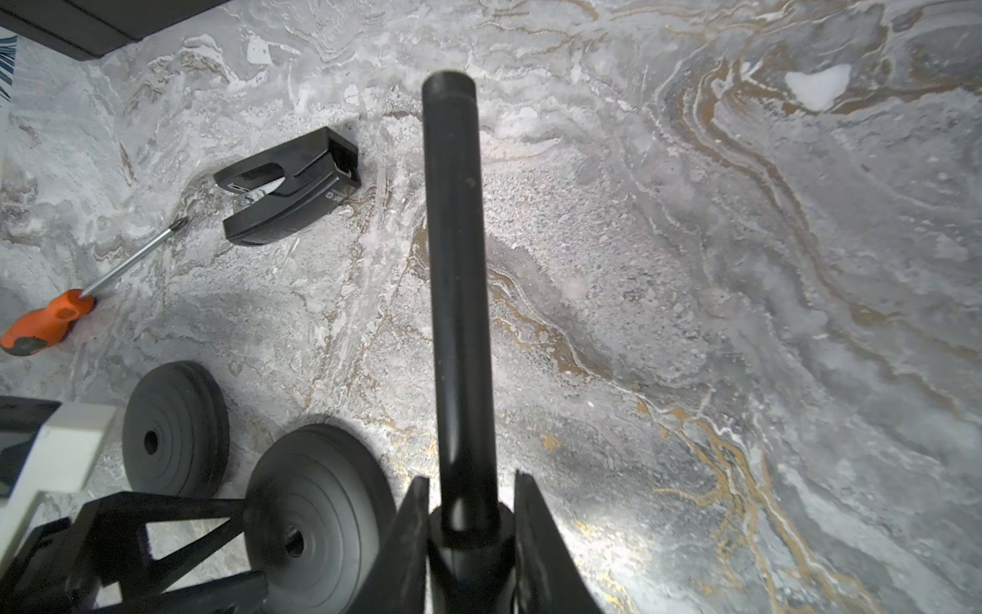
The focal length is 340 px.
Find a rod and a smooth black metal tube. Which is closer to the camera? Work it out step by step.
Rod: at (179, 224), depth ≈ 29.6 cm
Smooth black metal tube: at (451, 146), depth ≈ 7.7 cm
Comparison: 7.7 < 29.6
Answer: smooth black metal tube
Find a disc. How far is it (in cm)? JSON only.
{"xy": [318, 495], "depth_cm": 20.7}
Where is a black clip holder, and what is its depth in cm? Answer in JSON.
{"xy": [315, 160], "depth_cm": 21.3}
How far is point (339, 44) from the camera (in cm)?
24.8
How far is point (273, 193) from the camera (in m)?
0.23
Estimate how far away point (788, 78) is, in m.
0.15
